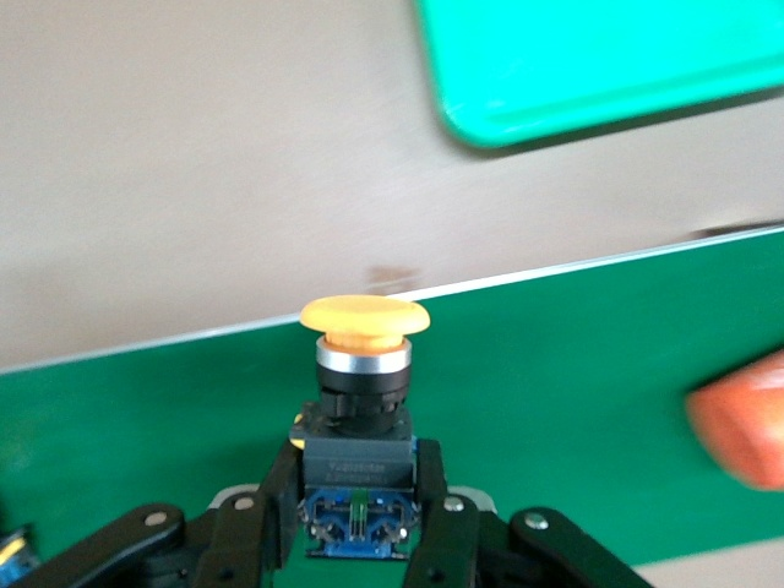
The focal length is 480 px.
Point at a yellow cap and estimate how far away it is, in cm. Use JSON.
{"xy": [363, 324], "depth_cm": 13.7}
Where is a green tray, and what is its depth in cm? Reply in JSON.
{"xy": [523, 70], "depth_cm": 27.4}
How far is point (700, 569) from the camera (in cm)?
30.7
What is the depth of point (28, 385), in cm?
21.0
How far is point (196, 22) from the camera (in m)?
0.268
